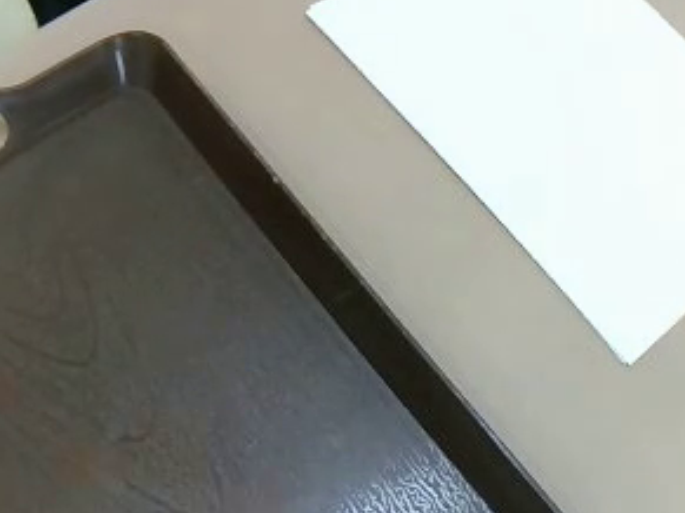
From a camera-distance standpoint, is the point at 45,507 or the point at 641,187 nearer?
the point at 45,507

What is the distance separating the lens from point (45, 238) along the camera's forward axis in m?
0.449

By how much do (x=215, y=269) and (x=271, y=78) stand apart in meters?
0.132

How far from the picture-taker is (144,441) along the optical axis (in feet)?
1.339

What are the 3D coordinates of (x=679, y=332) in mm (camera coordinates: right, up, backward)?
(193, -43, -461)

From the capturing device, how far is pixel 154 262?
44.8 centimetres

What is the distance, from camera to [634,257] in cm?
47.9

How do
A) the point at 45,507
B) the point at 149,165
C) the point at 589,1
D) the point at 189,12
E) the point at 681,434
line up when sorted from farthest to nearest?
the point at 589,1, the point at 189,12, the point at 149,165, the point at 681,434, the point at 45,507

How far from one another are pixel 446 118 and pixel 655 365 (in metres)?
0.192

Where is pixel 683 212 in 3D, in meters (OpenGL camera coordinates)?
(0.210, 0.029, -0.495)

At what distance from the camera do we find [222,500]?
0.400 meters

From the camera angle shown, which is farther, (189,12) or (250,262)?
(189,12)

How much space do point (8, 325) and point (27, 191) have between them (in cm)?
8.0

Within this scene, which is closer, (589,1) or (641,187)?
(641,187)

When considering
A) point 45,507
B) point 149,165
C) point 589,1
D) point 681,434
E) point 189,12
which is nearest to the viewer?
point 45,507

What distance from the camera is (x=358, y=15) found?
1.759 ft

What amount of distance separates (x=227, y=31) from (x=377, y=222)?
0.162m

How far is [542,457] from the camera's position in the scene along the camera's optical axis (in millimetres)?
425

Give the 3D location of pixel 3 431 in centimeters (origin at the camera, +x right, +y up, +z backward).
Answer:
(-17.4, -8.7, -40.4)

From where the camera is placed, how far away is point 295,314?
1.450 feet

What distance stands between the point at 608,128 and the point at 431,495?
26.0cm

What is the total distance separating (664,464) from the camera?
42.8 centimetres

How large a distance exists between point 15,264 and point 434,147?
24.9 cm
